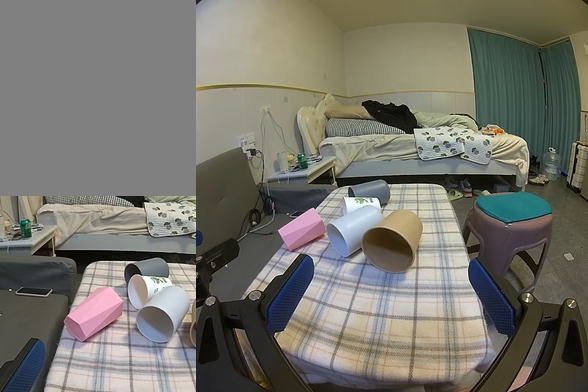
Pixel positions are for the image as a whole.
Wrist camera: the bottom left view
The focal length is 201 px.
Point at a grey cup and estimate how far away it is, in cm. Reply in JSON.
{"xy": [147, 269], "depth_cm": 46.8}
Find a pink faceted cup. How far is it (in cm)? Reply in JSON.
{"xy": [94, 318], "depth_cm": 32.1}
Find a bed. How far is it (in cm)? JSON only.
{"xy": [141, 220], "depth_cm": 151.1}
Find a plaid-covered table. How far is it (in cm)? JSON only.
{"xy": [128, 388], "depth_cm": 24.7}
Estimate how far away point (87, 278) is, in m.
0.549
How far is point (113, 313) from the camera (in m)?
0.352
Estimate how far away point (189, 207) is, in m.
1.639
